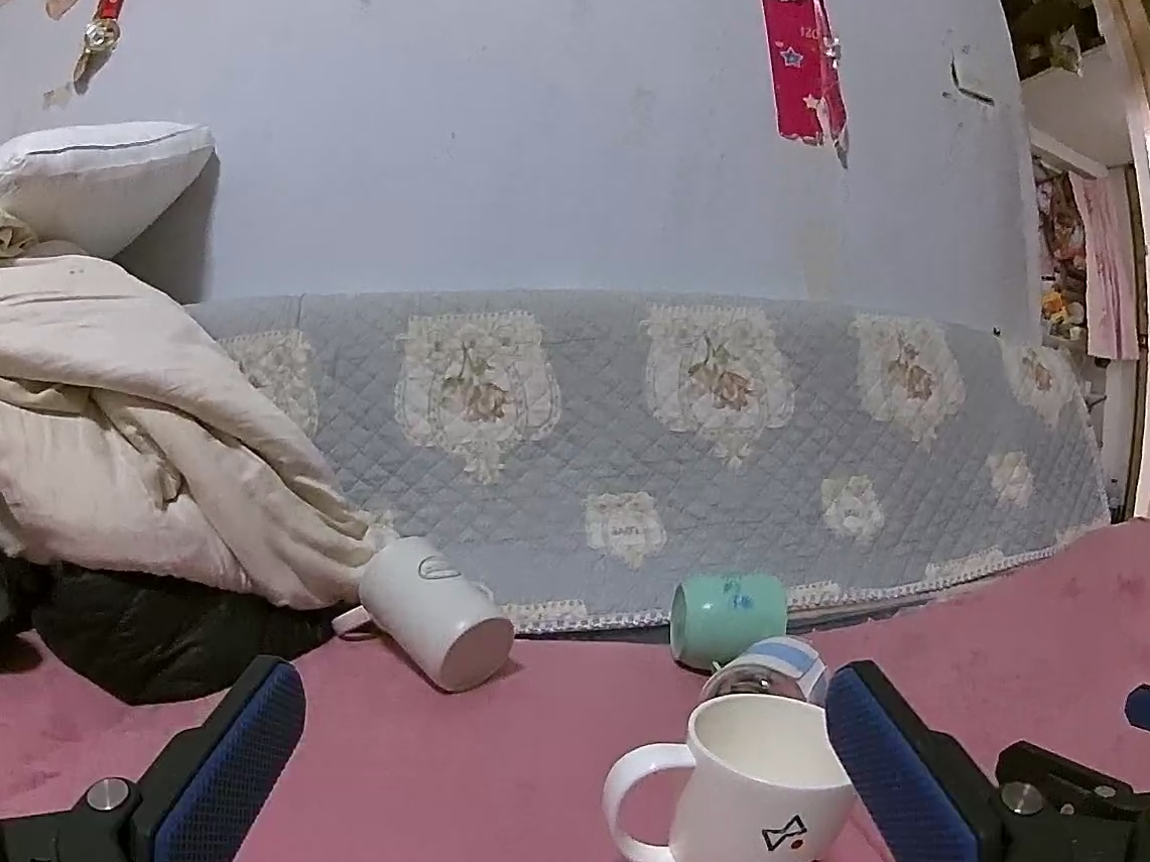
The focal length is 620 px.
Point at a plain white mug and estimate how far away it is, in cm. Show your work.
Position in the image: (438, 612)
Edges: (410, 658), (459, 571)
Apparent size = √((459 − 410)² + (658 − 571)²) = 100 px
Actual size ≈ 7.7 cm
Depth = focal length × actual size ÷ apparent size = 620 × 7.7 ÷ 100 = 47.7 cm
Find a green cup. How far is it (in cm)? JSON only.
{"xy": [731, 607], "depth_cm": 50.6}
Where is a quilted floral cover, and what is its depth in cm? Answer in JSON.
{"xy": [665, 436], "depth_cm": 71.9}
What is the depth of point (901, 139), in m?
0.785
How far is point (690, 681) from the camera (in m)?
0.499
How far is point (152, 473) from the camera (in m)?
0.411
